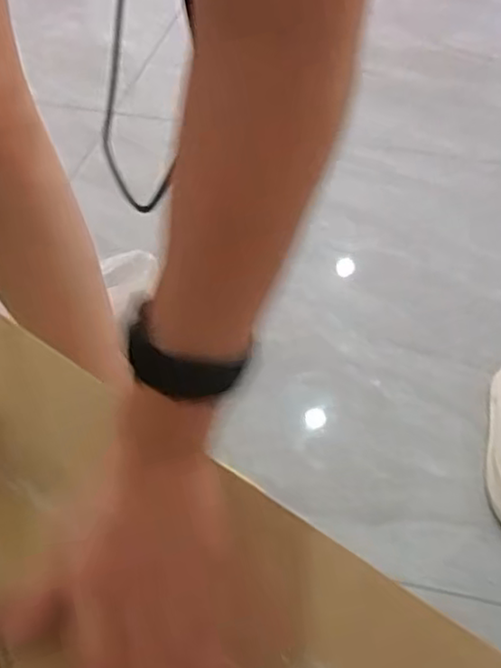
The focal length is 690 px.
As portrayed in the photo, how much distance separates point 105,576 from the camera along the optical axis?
0.33m

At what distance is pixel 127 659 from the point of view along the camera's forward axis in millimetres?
307

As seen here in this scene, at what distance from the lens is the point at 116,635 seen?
312 mm

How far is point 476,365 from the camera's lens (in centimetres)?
92.5

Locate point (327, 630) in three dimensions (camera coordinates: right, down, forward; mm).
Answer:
(37, 145, 328)

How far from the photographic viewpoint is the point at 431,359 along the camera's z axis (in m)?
0.94

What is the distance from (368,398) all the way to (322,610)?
57.0 cm

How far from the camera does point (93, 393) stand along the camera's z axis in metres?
0.42

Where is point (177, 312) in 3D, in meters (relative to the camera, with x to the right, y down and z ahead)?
(-0.034, -0.009, 0.318)

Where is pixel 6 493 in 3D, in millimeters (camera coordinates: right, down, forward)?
(-141, 93, 392)

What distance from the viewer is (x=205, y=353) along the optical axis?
1.025ft

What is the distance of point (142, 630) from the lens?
12.38 inches

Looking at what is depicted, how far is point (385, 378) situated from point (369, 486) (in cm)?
16.4

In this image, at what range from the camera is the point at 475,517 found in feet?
2.55
